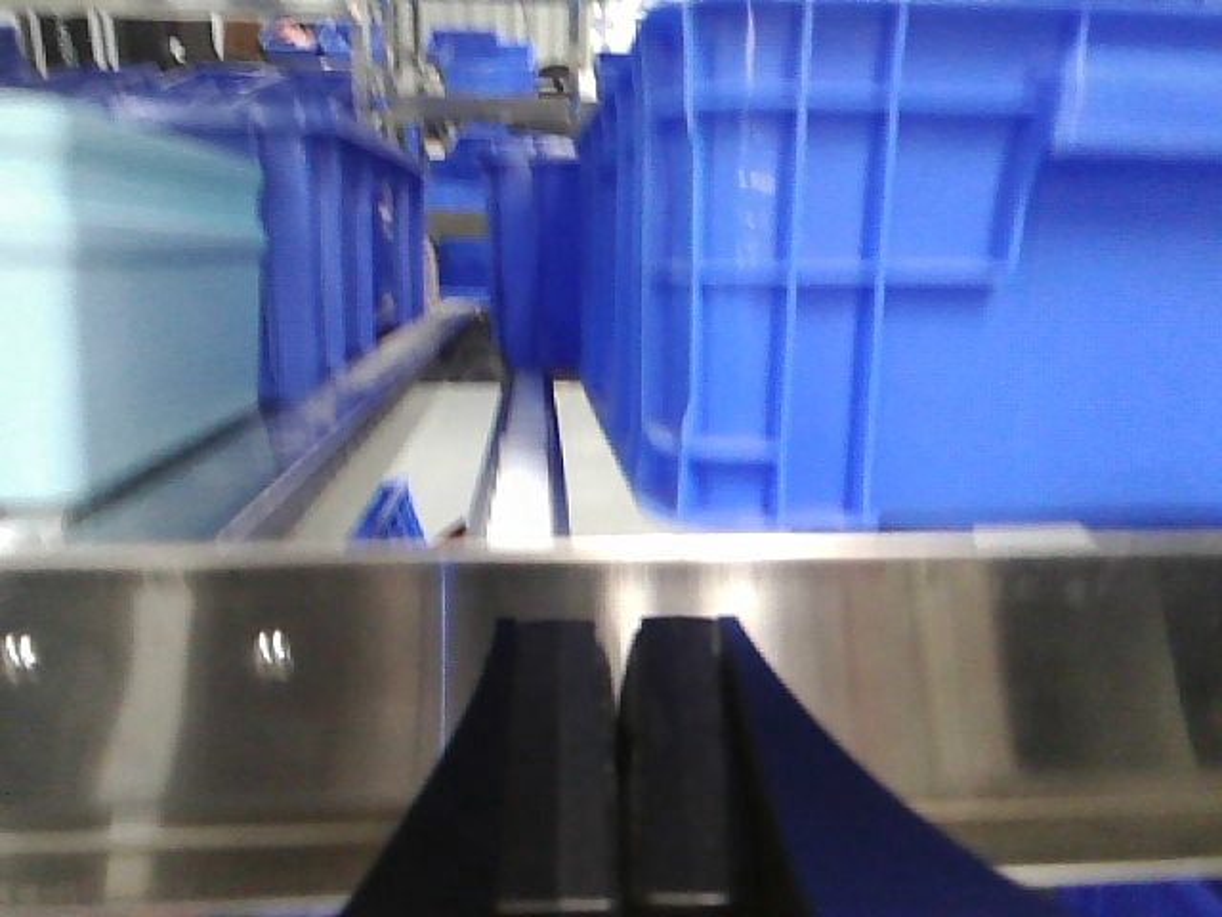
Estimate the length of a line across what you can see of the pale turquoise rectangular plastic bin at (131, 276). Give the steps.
Actual size: about 12.6 cm
Edges: (131, 128), (131, 474)
Size in pixels = 474 - 128 = 346 px
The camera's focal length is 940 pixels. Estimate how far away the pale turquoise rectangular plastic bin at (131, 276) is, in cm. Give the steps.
Distance from the camera = focal length * actual size / size in pixels = 940 * 12.6 / 346 = 34.2 cm
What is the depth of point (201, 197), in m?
0.429
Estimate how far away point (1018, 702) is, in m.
0.253
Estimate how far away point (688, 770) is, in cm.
8.6
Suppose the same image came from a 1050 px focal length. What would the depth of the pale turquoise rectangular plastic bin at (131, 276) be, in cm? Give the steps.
Distance from the camera = focal length * actual size / size in pixels = 1050 * 12.6 / 346 = 38.2 cm
